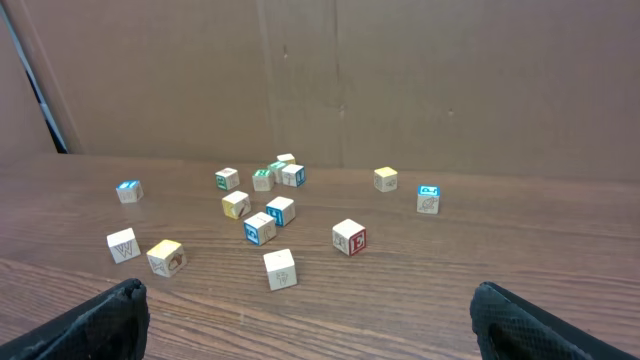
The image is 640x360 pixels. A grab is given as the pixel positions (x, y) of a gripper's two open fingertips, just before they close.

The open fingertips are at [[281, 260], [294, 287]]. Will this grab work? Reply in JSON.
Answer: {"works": true}

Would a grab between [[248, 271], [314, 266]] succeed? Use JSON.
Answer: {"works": true}

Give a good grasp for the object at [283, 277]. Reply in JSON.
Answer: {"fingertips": [[258, 281], [303, 269]]}

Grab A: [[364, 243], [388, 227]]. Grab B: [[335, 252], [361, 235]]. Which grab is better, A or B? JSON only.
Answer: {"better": "B", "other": "finger_hits_object"}

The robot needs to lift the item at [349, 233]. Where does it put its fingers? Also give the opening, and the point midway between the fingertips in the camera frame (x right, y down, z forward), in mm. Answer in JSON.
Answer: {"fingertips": [[326, 254], [373, 236]], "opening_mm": 70, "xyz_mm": [43, 84, 412]}

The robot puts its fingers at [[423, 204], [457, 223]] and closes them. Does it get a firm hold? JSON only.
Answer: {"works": false, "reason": "finger_hits_object"}

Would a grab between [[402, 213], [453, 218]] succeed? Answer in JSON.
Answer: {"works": false, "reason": "misses"}

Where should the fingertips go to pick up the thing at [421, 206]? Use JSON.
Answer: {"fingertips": [[401, 203], [454, 205]]}

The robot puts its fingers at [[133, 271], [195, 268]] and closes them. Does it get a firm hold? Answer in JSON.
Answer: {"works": true}

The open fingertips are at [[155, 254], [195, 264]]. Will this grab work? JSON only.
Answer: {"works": true}

